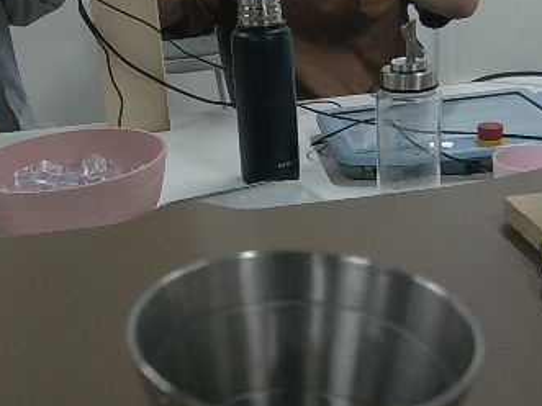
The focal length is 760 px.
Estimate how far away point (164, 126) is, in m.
1.155
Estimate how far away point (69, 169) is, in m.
0.805
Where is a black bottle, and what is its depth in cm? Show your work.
Position in the image: (261, 43)
Endpoints: (235, 86), (293, 83)
Size in pixels = sqrt((293 - 235)**2 + (86 - 83)**2) = 58 px
Real size ~ 6.7 cm
Depth = focal length * real size / size in pixels = 760 * 6.7 / 58 = 87.8 cm
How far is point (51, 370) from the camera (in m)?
0.387
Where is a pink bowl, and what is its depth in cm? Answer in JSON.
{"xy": [118, 198], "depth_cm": 68.1}
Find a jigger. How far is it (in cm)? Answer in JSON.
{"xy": [308, 375], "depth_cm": 21.1}
